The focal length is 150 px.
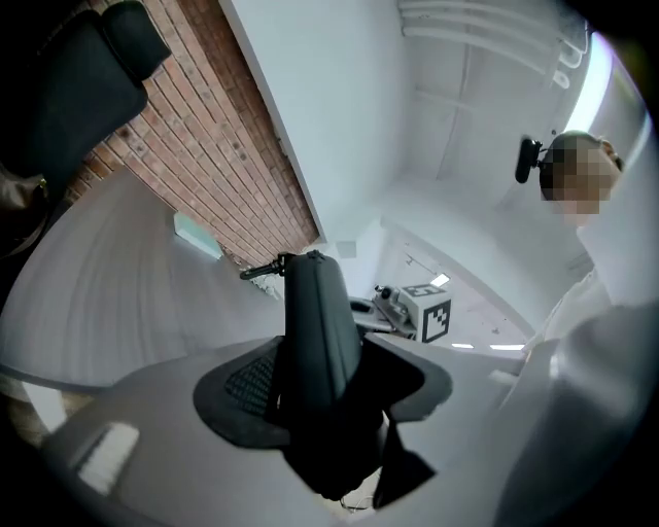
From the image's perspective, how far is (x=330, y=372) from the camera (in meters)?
0.080

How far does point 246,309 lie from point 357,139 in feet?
4.407

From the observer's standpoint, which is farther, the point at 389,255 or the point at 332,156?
the point at 389,255

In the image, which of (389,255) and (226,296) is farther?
(389,255)

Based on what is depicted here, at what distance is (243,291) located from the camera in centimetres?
64.0

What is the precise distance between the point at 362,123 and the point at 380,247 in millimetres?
3025

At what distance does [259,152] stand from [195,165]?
352 millimetres

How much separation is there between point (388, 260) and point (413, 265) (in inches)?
34.23

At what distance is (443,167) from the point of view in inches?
63.10

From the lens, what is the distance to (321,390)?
2.98 inches

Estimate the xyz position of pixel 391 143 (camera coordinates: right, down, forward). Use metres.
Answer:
(0.701, -1.256, 1.364)

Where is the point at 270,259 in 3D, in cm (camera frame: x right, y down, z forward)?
(-49.5, -0.1, 131.8)

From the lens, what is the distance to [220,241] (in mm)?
866

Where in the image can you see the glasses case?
(319, 319)

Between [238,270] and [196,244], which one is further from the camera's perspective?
[238,270]

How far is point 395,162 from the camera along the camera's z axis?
167.4 cm

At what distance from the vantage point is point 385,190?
1.895 m

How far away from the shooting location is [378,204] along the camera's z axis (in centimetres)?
177.9
